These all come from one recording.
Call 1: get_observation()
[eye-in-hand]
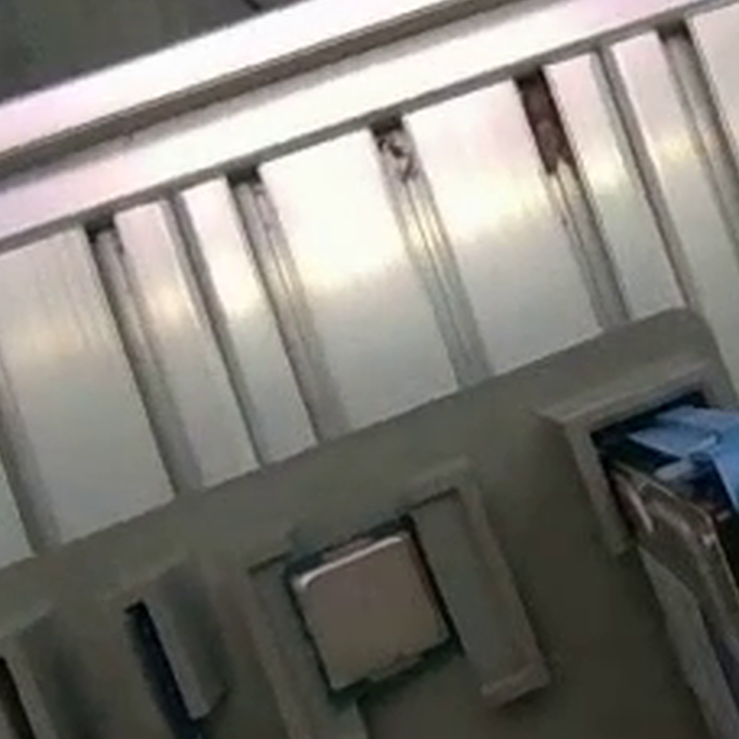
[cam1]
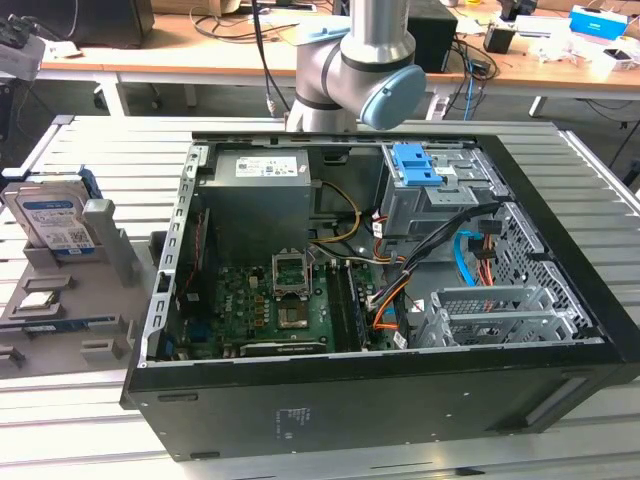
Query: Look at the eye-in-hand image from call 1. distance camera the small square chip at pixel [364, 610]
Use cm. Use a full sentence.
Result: The depth of the small square chip at pixel [364, 610] is 31.7 centimeters.
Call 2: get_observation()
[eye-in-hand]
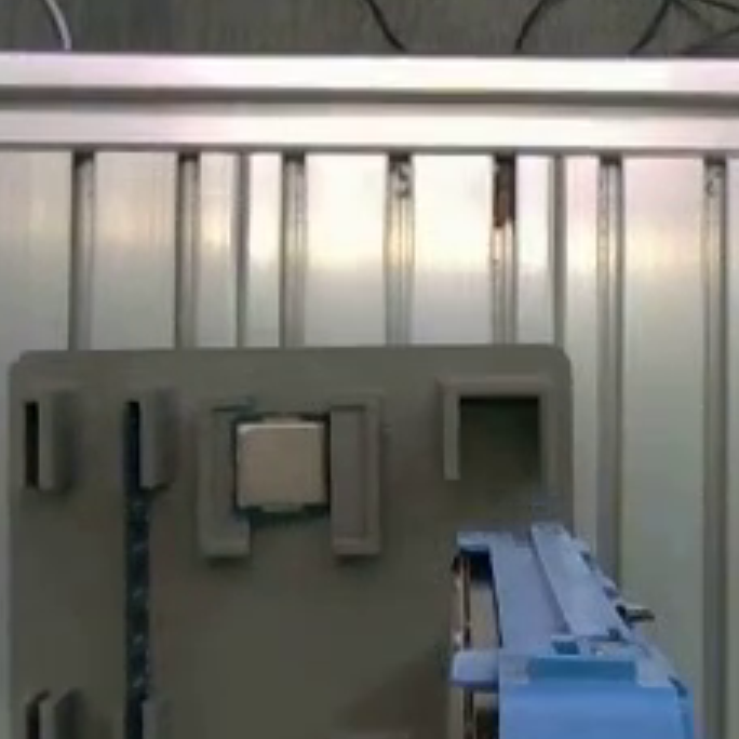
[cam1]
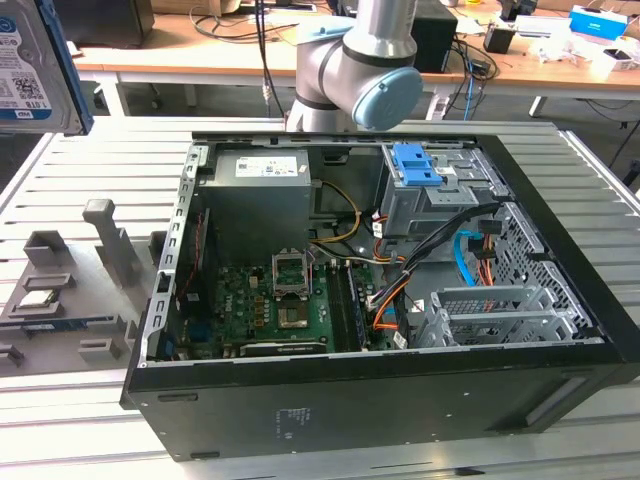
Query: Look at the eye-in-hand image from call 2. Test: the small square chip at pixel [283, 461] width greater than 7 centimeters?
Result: No
